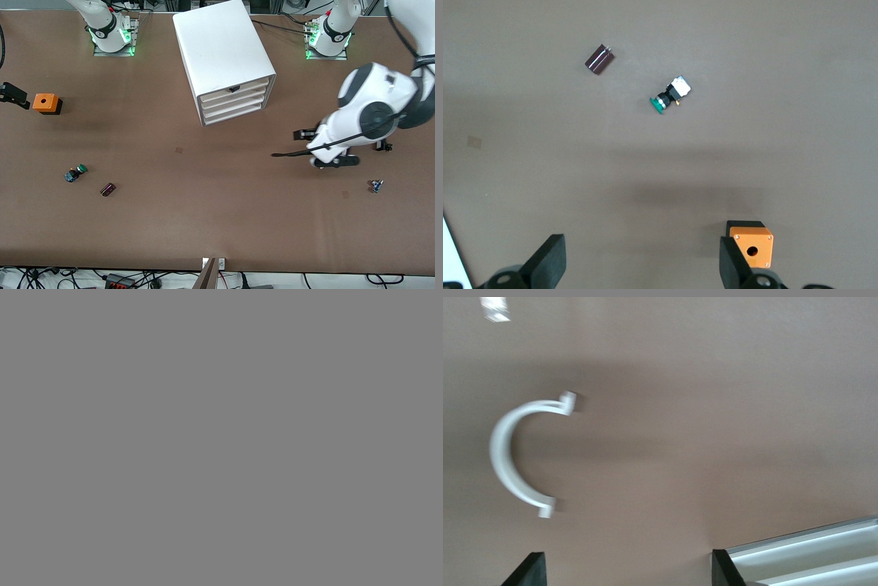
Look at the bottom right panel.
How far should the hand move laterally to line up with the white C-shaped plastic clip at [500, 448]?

Left by 20.1 centimeters

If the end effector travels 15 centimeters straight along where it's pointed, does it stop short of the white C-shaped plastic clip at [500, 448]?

Yes

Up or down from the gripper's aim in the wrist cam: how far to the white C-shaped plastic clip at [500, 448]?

Up by 4.3 centimeters

